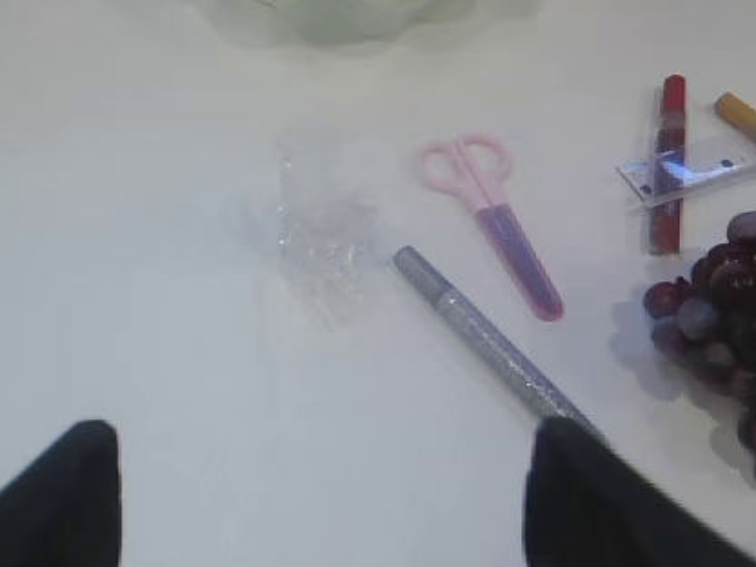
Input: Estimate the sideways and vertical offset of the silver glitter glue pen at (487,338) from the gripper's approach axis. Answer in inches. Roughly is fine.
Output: It's 3 inches to the right and 4 inches down in the gripper's frame.
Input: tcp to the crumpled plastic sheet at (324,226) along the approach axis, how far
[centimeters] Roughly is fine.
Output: 33 centimeters forward.
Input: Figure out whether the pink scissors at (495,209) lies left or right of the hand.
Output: Right, judging by the image.
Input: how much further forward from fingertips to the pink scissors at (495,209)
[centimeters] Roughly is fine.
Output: Close to 34 centimeters.
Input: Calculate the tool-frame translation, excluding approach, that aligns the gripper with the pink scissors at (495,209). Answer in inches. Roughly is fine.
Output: The alignment correction needed for the pink scissors at (495,209) in the end effector's frame is 4 inches to the right and 3 inches down.
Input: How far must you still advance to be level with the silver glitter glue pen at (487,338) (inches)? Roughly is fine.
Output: 10 inches forward.
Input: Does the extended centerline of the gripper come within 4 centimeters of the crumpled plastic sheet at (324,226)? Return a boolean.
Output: false
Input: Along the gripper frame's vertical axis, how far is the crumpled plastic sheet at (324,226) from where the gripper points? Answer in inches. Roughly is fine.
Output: In the end effector's frame, the vertical correction needed to align with the crumpled plastic sheet at (324,226) is 3 inches down.
